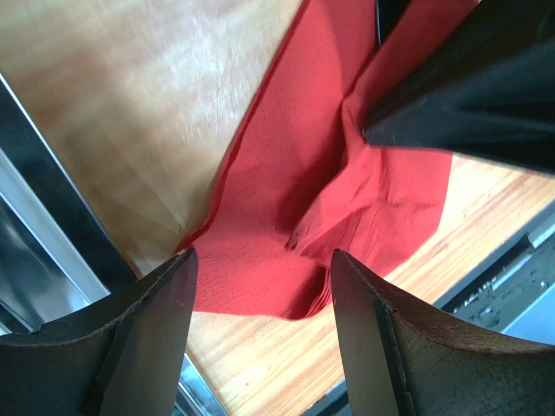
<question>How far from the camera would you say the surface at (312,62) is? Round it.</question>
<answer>14 centimetres.</answer>
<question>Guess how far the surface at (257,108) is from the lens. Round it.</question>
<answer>14 centimetres.</answer>
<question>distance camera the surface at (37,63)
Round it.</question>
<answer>10 centimetres.</answer>
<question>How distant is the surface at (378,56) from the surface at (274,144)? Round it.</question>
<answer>5 centimetres.</answer>
